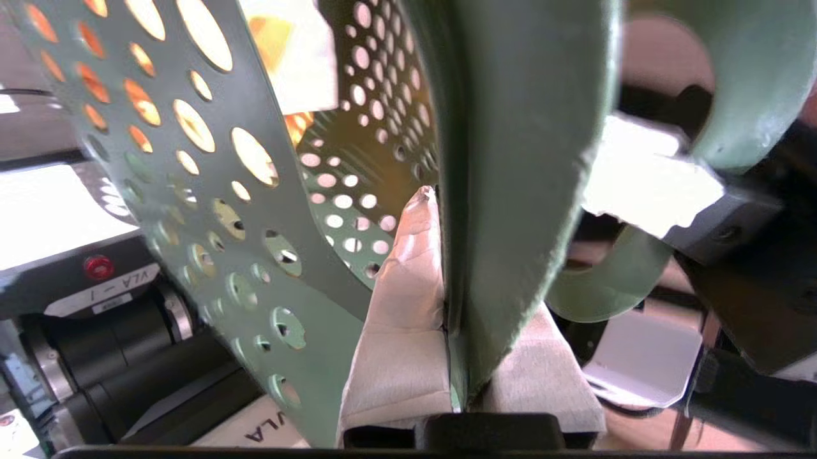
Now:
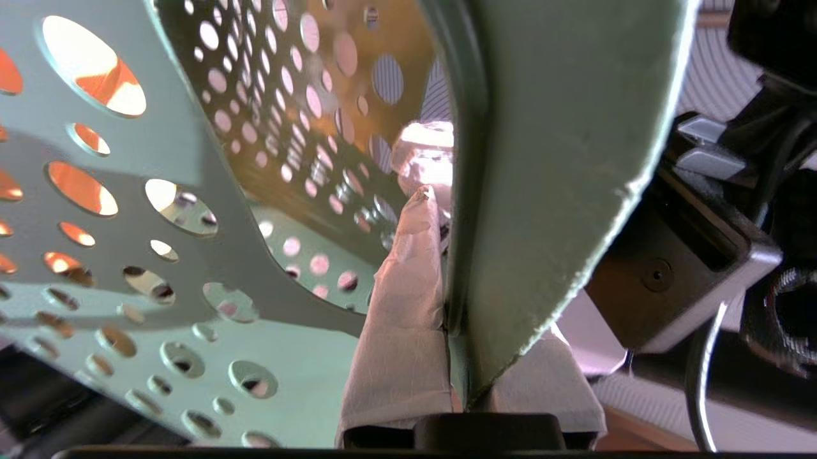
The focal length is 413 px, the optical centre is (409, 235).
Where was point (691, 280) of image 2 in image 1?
out of view
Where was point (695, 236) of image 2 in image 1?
out of view
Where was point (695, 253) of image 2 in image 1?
out of view
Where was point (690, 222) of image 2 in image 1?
out of view
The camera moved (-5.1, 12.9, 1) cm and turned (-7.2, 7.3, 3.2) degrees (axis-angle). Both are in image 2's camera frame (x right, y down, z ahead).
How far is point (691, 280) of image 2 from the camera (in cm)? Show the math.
Match in image 1: out of view, so can't triangulate
Depth by eye ≈ 13.6 cm
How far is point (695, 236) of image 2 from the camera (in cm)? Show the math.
Match in image 1: out of view, so can't triangulate
Depth by eye ≈ 13.8 cm
